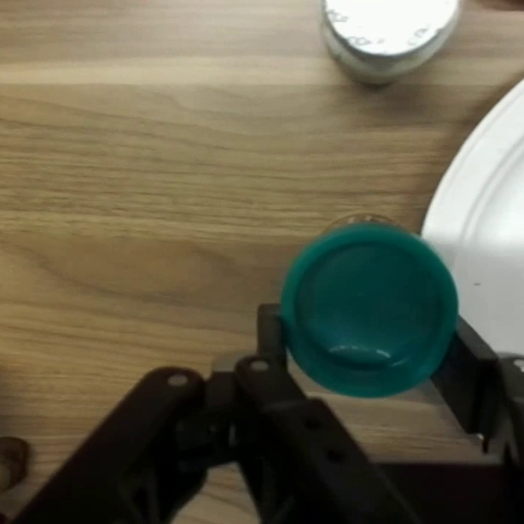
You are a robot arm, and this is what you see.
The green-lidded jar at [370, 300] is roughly 5.0cm across.
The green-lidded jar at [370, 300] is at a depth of 15.7cm.
